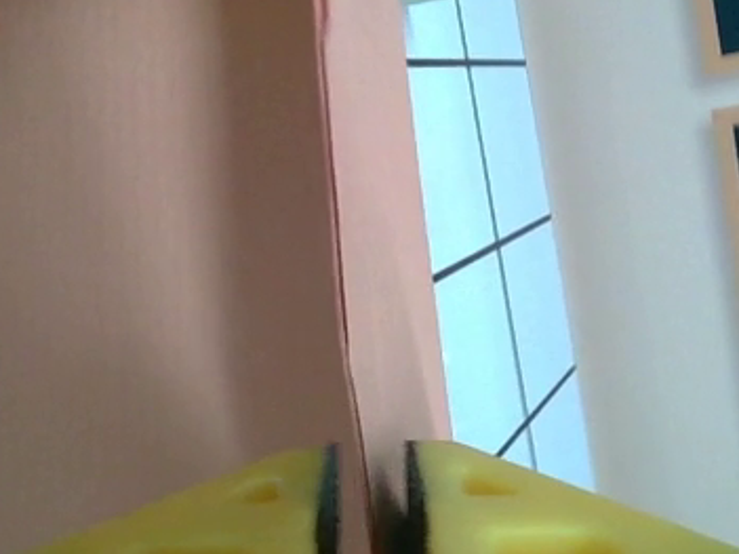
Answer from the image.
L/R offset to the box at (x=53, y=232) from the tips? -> Left: 2.6 in
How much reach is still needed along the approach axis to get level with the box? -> 3.4 in
